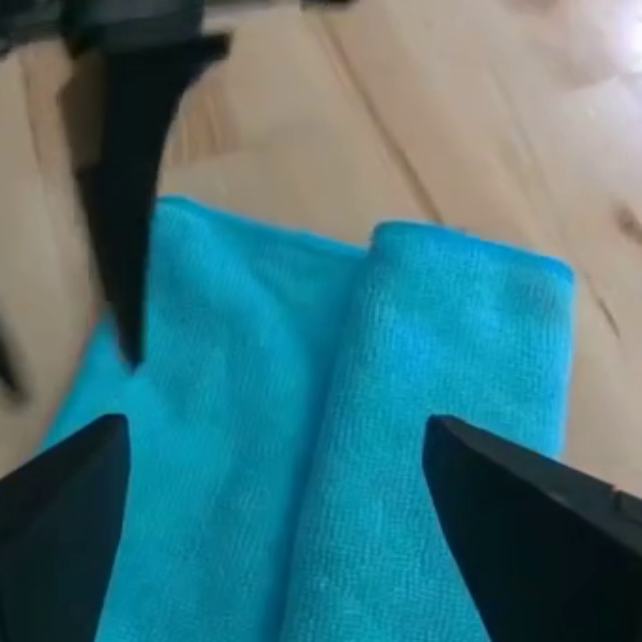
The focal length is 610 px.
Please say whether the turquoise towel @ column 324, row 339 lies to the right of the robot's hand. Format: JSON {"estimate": true}
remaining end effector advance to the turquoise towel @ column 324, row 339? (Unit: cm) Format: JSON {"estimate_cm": 11.4}
